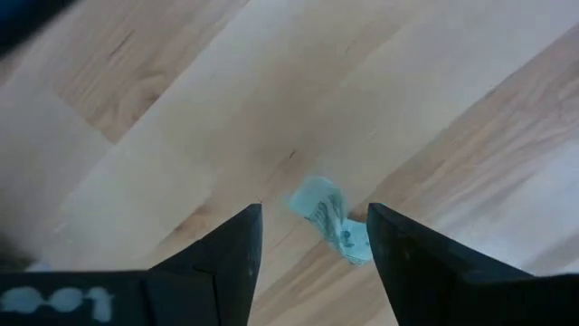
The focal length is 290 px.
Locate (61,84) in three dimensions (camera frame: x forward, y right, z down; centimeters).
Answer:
(11.4, -9.0, -3.2)

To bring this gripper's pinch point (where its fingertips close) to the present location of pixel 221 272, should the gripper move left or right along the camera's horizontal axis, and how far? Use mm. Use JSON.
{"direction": "left", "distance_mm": 25}

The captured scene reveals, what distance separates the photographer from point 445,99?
0.124 m

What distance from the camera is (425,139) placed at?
130 millimetres

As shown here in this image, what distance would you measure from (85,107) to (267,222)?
9.1 cm

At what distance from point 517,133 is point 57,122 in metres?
0.199

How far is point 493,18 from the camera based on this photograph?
4.42 inches

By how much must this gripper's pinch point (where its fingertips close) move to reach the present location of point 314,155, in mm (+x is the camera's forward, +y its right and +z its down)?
(21, 0, -24)

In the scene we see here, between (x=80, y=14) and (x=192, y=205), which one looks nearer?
(x=80, y=14)

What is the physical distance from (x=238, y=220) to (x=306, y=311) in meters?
0.105

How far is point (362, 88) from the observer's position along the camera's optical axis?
12.0 cm

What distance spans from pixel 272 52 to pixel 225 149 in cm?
4.5

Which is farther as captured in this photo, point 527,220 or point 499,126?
point 527,220

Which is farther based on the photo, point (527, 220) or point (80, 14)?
point (527, 220)

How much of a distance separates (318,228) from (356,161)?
0.127ft

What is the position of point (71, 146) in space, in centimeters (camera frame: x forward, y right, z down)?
(12.3, -9.4, -0.9)

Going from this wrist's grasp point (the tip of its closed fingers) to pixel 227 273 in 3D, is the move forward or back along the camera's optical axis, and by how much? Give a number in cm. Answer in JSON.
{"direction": "back", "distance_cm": 4.6}

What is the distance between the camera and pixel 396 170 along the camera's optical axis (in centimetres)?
13.5

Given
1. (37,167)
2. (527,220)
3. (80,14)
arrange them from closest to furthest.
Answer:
(80,14) → (37,167) → (527,220)

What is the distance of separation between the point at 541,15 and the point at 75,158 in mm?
199

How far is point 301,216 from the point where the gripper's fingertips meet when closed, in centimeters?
3.4

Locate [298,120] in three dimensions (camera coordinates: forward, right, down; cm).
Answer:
(12.4, 0.3, -1.9)

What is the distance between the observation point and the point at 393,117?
0.413 ft

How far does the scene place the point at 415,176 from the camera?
0.450 ft

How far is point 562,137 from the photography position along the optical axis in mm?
133

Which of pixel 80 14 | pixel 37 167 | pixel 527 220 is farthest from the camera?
pixel 527 220

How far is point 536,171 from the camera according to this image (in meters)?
0.139
